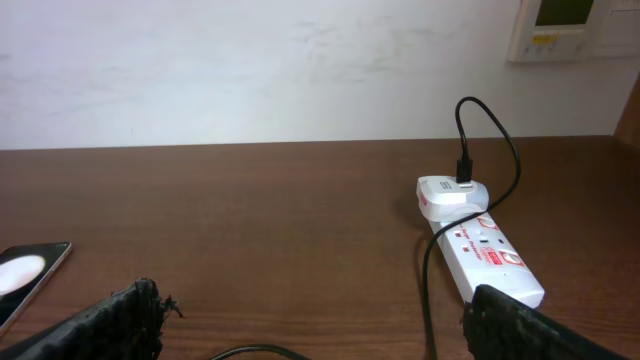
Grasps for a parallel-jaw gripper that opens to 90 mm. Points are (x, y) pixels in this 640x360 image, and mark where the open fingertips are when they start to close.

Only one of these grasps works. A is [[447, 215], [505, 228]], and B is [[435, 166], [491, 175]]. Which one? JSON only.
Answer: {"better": "B", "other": "finger_hits_object"}

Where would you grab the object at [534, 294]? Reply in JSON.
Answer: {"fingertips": [[415, 219], [497, 217]]}

